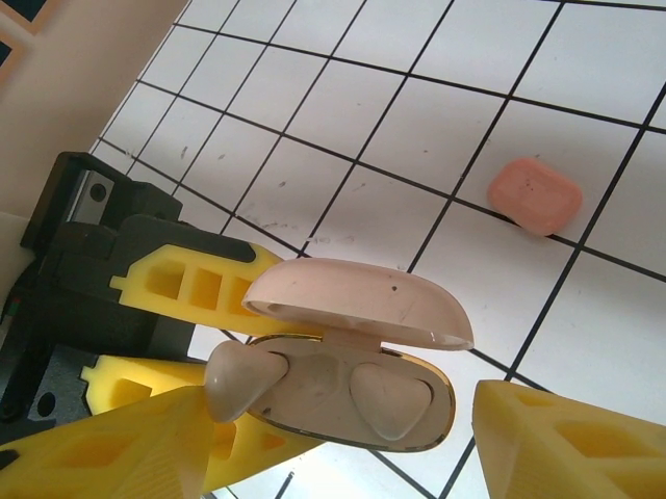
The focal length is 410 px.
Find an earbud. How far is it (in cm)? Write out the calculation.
Location: (241, 371)
Edges: (214, 351), (257, 397)
Size in pixels = √((257 − 214)² + (397 − 351)²) = 63 px
Physical size ≈ 1.4 cm
Depth = focal length × physical size ÷ size in pixels = 410 × 1.4 ÷ 63 = 9.1 cm
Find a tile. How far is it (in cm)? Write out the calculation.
Location: (429, 135)
Edges: (405, 177), (454, 88)
Size in pixels = √((454 − 405)² + (177 − 88)²) = 102 px
Physical size ≈ 9.3 cm
Depth = focal length × physical size ÷ size in pixels = 410 × 9.3 ÷ 102 = 37.4 cm
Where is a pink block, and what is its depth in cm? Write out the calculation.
Location: (528, 191)
Edges: (499, 173), (570, 219)
Size in pixels = √((570 − 499)² + (219 − 173)²) = 85 px
Physical size ≈ 5.9 cm
Depth = focal length × physical size ÷ size in pixels = 410 × 5.9 ÷ 85 = 28.5 cm
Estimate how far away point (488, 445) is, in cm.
8.4
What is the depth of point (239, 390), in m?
0.085
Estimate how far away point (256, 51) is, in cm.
49.9
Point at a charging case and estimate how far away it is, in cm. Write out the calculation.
Location: (364, 306)
Edges: (335, 441), (368, 265)
Size in pixels = √((368 − 335)² + (441 − 265)²) = 179 px
Physical size ≈ 4.0 cm
Depth = focal length × physical size ÷ size in pixels = 410 × 4.0 ÷ 179 = 9.2 cm
